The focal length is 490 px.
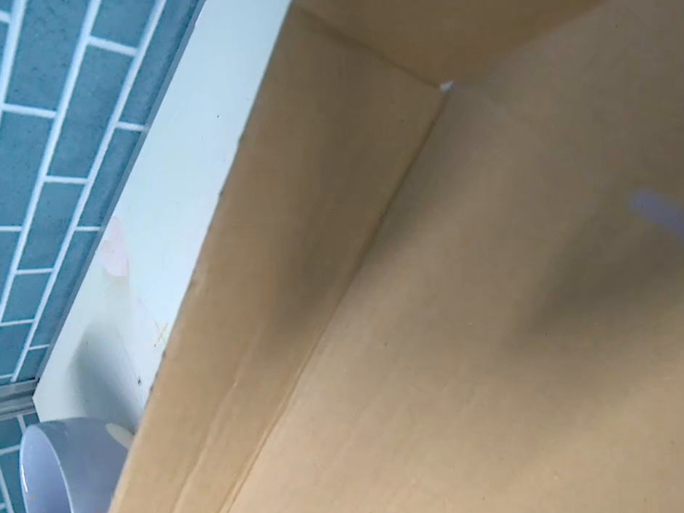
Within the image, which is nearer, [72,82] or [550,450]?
[550,450]

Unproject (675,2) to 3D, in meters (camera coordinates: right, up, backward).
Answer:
(0.058, 0.041, -0.096)

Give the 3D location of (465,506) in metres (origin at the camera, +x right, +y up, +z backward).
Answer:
(0.039, -0.075, -0.150)

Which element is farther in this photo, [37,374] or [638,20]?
[37,374]

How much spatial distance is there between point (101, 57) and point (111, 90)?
2.8 cm

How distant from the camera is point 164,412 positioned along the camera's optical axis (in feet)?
0.405

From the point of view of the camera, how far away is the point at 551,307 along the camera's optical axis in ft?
0.400

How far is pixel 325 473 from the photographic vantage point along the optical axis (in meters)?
0.146

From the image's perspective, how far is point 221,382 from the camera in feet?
0.410

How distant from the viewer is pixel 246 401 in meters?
0.132

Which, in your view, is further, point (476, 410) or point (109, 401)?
point (109, 401)

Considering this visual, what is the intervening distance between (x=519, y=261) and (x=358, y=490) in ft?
0.269

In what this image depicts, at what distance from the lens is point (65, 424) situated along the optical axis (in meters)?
0.382

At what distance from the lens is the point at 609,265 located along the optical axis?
0.117 m

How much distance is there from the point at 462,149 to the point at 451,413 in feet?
0.228

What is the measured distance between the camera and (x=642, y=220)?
11.2 cm

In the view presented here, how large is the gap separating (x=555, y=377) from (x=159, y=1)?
1.149 feet

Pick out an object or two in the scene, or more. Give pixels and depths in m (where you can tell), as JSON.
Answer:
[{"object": "lavender cup", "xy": [64, 488]}, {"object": "paper box", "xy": [511, 321], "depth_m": 0.124}]
